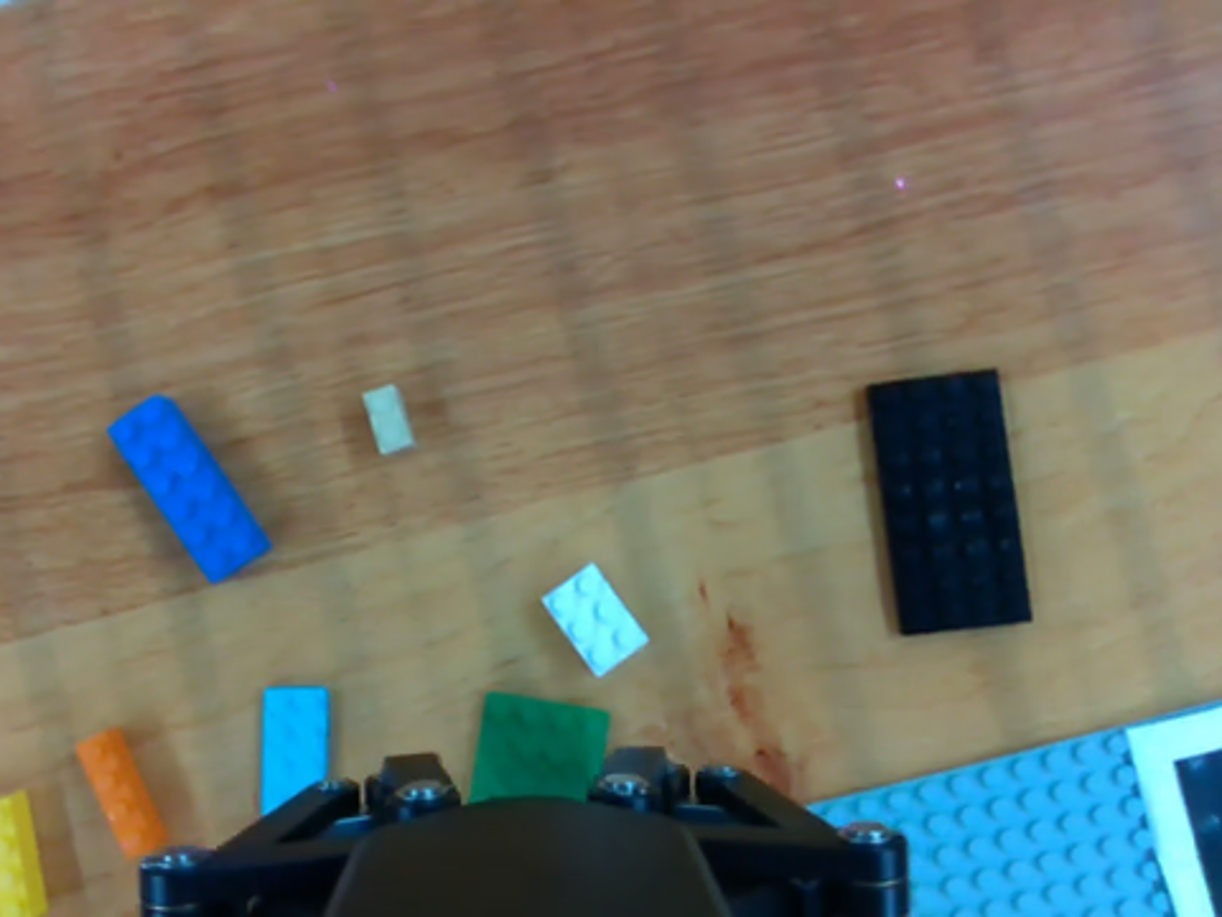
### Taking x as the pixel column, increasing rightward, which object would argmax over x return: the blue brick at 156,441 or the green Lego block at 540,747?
The green Lego block

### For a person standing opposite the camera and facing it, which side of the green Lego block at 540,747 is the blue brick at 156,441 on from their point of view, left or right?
Right

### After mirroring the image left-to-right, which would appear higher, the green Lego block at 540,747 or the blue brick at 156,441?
The blue brick

